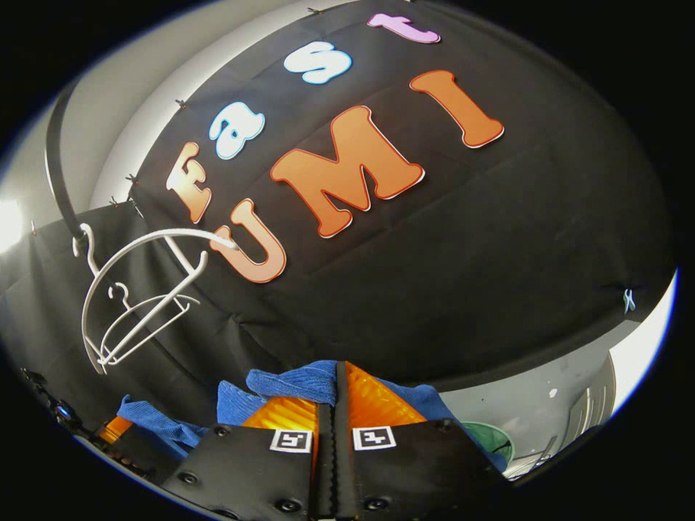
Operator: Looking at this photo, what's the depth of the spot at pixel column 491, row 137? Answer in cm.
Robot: 47.1 cm.
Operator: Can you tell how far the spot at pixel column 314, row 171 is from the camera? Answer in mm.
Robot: The spot at pixel column 314, row 171 sits about 637 mm away.
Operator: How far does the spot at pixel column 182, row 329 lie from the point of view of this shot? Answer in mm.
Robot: Its depth is about 841 mm.
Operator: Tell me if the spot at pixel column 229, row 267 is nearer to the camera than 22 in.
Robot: Nope.
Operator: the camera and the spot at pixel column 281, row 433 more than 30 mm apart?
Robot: Yep.
